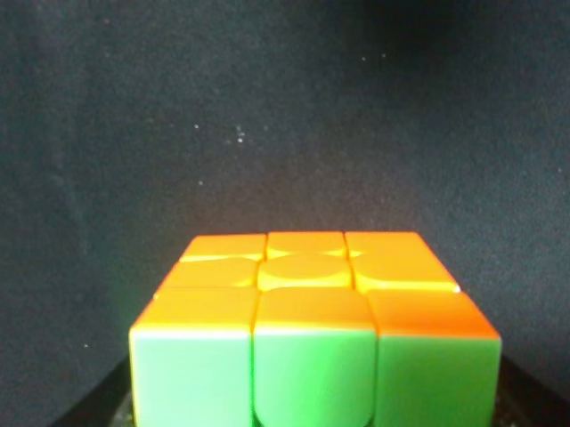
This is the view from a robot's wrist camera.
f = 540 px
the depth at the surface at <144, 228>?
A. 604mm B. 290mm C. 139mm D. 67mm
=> C
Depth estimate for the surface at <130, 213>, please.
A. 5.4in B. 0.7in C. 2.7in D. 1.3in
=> A
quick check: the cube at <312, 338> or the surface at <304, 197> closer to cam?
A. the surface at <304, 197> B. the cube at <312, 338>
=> B
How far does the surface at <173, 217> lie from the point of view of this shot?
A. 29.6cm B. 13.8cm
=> B
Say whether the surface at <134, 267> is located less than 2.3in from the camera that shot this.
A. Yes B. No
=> B
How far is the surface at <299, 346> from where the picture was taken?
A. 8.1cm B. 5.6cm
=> A
